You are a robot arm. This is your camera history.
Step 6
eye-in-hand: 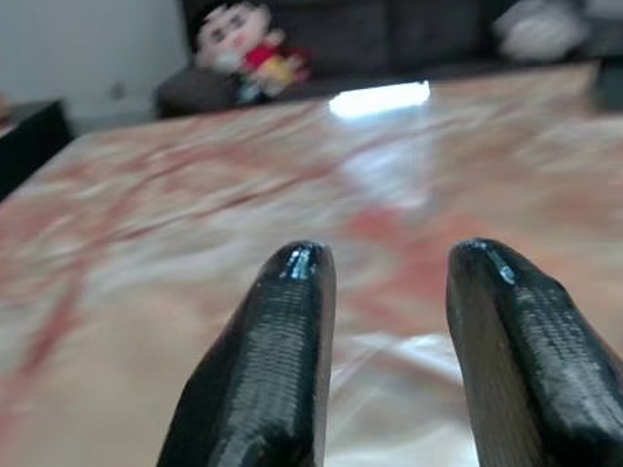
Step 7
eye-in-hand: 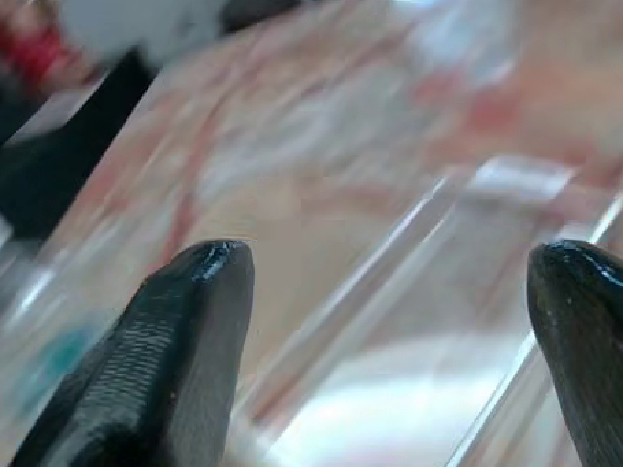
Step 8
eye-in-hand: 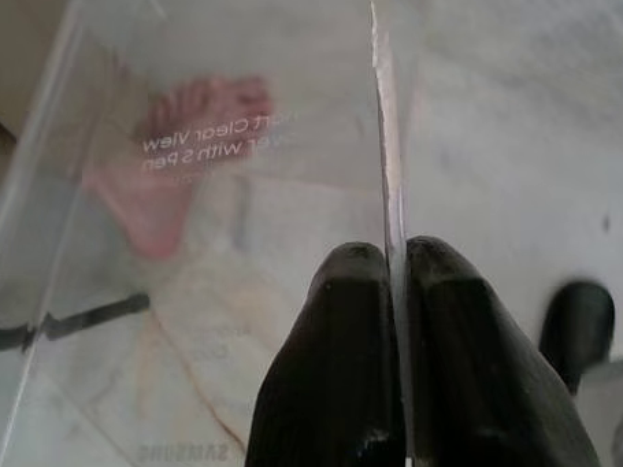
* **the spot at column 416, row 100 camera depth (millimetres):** 649
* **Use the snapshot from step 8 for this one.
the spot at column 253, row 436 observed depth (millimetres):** 66
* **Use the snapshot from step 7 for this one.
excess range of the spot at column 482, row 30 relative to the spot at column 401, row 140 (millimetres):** 107
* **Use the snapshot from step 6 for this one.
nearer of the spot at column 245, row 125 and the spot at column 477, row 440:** spot at column 477, row 440
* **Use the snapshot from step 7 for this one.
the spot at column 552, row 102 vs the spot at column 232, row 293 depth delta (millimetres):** 271
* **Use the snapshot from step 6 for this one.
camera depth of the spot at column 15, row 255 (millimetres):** 491
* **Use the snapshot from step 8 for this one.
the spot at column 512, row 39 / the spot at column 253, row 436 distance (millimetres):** 654
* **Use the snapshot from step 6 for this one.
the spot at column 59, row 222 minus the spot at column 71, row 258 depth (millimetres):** 77
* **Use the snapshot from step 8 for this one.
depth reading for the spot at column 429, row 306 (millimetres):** 74
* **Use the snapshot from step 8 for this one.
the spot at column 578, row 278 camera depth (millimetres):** 600
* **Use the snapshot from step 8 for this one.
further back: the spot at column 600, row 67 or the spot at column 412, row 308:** spot at column 600, row 67
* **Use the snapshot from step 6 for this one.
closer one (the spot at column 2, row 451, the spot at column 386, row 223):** spot at column 2, row 451
